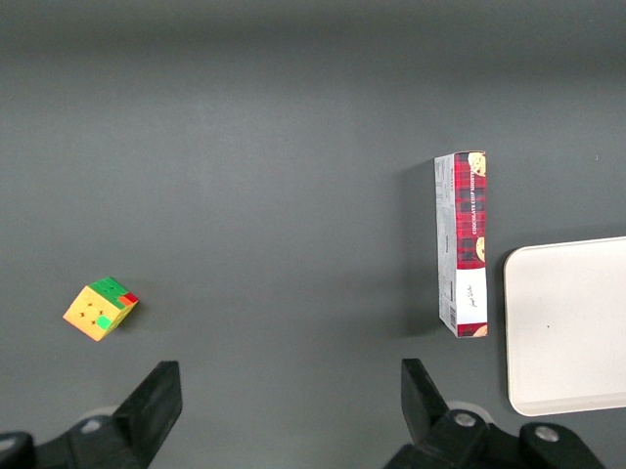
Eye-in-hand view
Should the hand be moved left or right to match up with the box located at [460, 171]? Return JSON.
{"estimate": "right"}

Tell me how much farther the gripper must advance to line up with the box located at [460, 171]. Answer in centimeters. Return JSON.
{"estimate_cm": 31.0}

